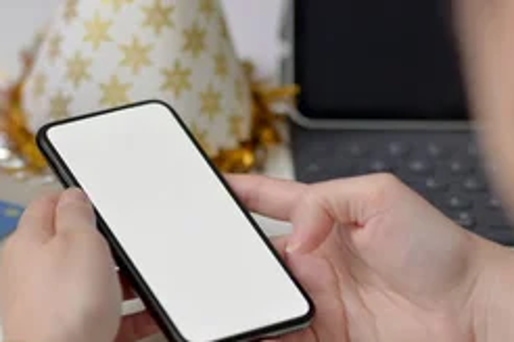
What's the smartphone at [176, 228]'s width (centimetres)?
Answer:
7.1 cm.
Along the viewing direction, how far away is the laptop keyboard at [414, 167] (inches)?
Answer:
55.3 in.
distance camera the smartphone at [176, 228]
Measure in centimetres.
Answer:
123.6 cm.
